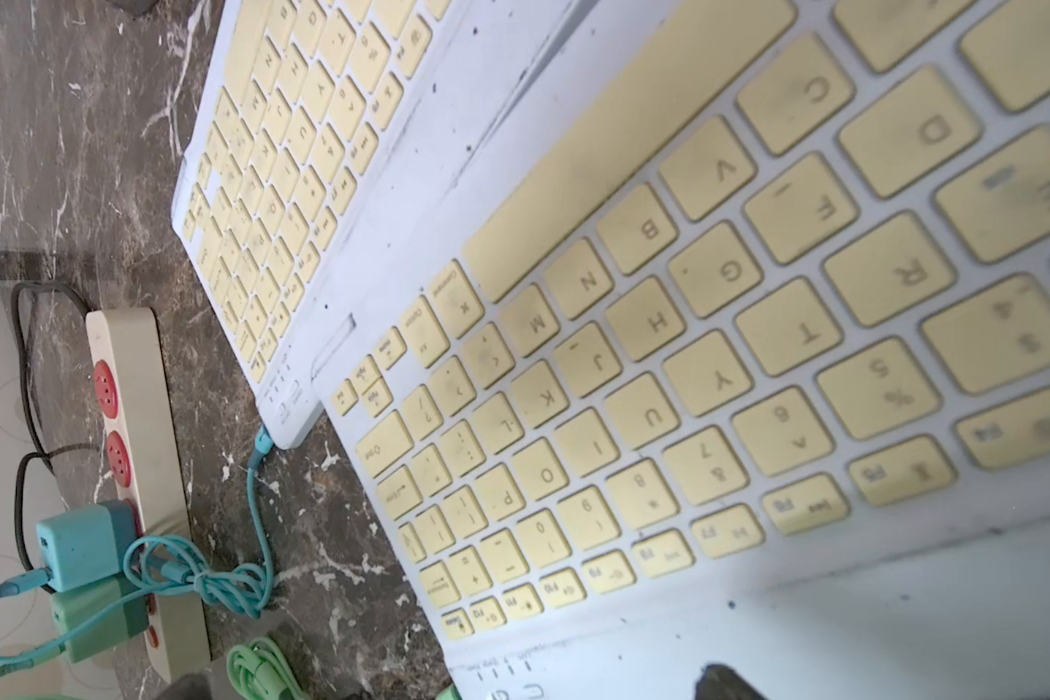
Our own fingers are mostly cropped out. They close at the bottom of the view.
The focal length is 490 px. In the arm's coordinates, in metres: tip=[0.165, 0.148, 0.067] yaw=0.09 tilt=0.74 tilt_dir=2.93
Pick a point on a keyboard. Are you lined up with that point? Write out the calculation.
Keyboard: pixel (739, 379)
Spot straight below the gripper: (595, 563)
Gap right in the image ≈ 0.029 m
Gap up in the image ≈ 0.053 m
Image right, in the arm's axes = (cos(yaw), sin(yaw)) = (cos(0.09), sin(0.09)) = (0.996, 0.090)
Image up, in the arm's axes = (-sin(yaw), cos(yaw)) = (-0.090, 0.996)
Move = gap right × image right + gap up × image up = 0.029 × (0.996, 0.090) + 0.053 × (-0.090, 0.996) = (0.024, 0.055) m
Target = tip + move = (0.165, 0.148) + (0.024, 0.055) = (0.189, 0.203) m
Length of the move = √(0.024² + 0.055²) = 0.060 m
Lined up (within 0.02 m)? 0.060 ≥ 0.02, so no
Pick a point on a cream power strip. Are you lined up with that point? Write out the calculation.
Cream power strip: pixel (130, 379)
Spot straight below the gripper: (595, 563)
Gap right in the image ≈ -0.313 m
Gap up in the image ≈ 0.008 m
Image right, in the arm's axes = (cos(yaw), sin(yaw)) = (cos(0.09), sin(0.09)) = (0.996, 0.090)
Image up, in the arm's axes = (-sin(yaw), cos(yaw)) = (-0.090, 0.996)
Move = gap right × image right + gap up × image up = -0.313 × (0.996, 0.090) + 0.008 × (-0.090, 0.996) = (-0.312, -0.020) m
Target = tip + move = (0.165, 0.148) + (-0.312, -0.020) = (-0.147, 0.128) m
Length of the move = √((-0.312)² + (-0.020)²) = 0.313 m
Lined up (within 0.02 m)? 0.313 ≥ 0.02, so no
